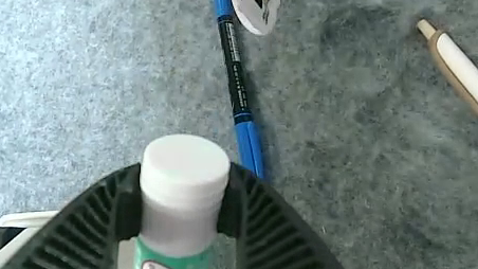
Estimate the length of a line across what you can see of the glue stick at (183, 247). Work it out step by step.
Real span ≈ 1.9 cm
Edge pixels: (136, 243), (210, 250)
Apparent span = sqrt((210 - 136)^2 + (250 - 243)^2) = 74 px
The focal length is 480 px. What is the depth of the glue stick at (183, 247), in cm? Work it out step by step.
Depth = focal length * real span / apparent span = 480 * 1.9 / 74 = 12.3 cm
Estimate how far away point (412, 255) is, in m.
0.23
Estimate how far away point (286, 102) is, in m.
0.28
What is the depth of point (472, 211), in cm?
22.1
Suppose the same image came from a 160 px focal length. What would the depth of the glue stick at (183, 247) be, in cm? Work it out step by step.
Depth = focal length * real span / apparent span = 160 * 1.9 / 74 = 4.1 cm
